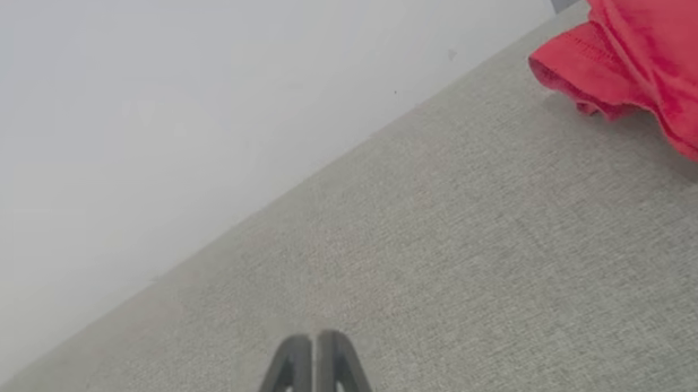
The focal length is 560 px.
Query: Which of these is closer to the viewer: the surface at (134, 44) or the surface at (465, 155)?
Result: the surface at (465, 155)
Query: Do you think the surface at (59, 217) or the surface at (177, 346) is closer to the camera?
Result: the surface at (177, 346)
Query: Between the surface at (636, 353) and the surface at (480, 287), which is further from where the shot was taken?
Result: the surface at (480, 287)
